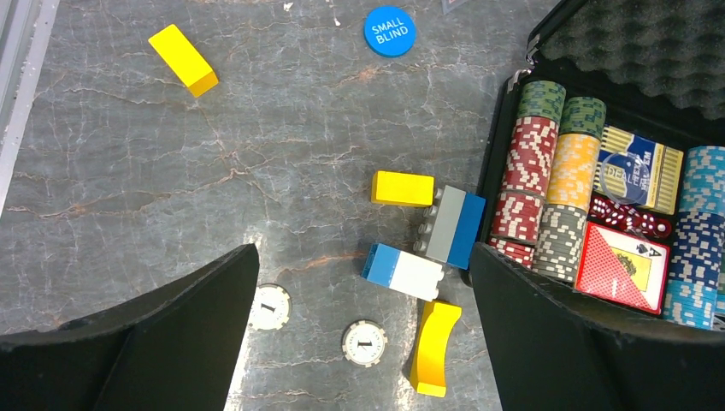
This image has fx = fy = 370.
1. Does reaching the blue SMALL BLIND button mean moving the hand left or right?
Right.
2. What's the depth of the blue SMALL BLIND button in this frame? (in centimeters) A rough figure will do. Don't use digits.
Thirty-five centimetres.
